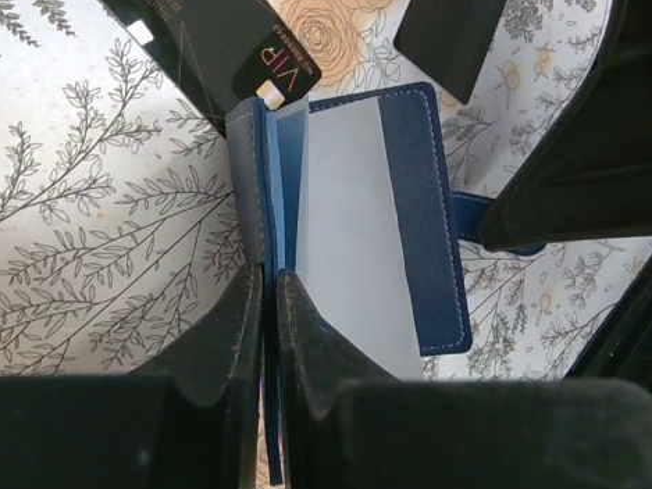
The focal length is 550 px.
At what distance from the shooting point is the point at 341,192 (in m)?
0.206

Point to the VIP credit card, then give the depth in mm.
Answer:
[196, 9], 197 mm

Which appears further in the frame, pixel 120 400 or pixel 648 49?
pixel 648 49

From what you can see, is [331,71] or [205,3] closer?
[205,3]

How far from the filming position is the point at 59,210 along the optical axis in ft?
0.577

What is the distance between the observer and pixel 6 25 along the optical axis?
0.163 meters

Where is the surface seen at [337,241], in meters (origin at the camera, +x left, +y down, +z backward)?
(-0.004, -0.001, -0.208)

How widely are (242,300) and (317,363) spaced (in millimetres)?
34

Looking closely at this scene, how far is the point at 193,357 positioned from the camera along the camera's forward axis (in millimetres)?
83

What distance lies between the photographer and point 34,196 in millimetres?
171

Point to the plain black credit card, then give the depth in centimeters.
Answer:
(453, 2), 26.8 centimeters

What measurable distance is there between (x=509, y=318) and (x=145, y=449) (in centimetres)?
29.2

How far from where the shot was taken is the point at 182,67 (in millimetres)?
196

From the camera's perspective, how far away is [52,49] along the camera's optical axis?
0.171 m

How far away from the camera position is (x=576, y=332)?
1.092 ft

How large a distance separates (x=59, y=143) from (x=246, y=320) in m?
0.116

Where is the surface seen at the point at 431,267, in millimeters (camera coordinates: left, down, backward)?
(-40, 8, -213)

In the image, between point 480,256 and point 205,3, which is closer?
point 205,3

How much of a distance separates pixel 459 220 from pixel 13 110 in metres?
0.178
